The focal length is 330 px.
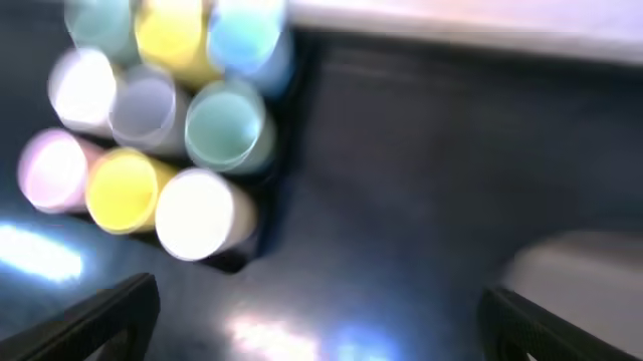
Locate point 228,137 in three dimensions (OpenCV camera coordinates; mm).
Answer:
(-83, -42, 300)

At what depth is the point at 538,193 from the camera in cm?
31.1

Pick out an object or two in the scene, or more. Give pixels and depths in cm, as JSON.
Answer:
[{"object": "white cup", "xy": [202, 215], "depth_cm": 28.4}]

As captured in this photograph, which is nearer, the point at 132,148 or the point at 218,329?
the point at 132,148

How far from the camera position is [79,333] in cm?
6.7

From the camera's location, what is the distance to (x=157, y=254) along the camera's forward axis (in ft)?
1.25

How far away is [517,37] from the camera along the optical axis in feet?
0.95

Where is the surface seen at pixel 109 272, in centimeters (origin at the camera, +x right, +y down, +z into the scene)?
(-25.3, 10.6, 39.1)

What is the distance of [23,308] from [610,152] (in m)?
0.67

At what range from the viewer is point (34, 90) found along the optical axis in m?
0.46

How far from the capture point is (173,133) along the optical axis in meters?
0.31

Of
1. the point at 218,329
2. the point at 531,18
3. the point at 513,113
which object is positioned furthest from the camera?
the point at 218,329

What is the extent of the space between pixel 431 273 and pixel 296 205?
0.500ft

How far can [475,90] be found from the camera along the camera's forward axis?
33.4 centimetres

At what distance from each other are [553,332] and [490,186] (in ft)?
0.91

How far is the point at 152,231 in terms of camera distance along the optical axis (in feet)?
1.27

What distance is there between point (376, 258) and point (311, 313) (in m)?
0.09

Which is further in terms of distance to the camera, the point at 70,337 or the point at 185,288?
the point at 185,288
